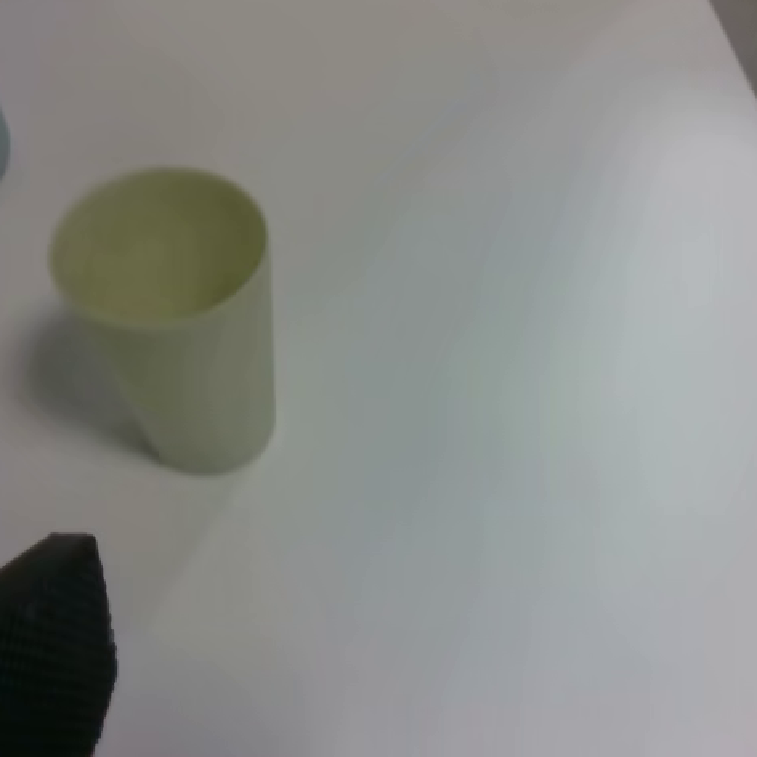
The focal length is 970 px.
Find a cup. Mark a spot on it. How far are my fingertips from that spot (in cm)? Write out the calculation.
Where the fingertips would meet: pixel (490, 616), depth ~ 12.0 cm
Cup: pixel (157, 255), depth ~ 35.6 cm
Ahead = object depth - fingertip depth = 35.6 - 12.0 = 23.6 cm
Right of the fingertips ~ -11.6 cm
Down from the fingertips ~ -7.3 cm
Distance = sqrt(ahead**2 + right**2 + down**2) = sqrt(23.6**2 + (-11.6)**2 + (-7.3)**2) = 27.3 cm
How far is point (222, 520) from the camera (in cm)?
38.0
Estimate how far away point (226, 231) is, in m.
0.351
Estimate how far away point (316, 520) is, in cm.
38.4
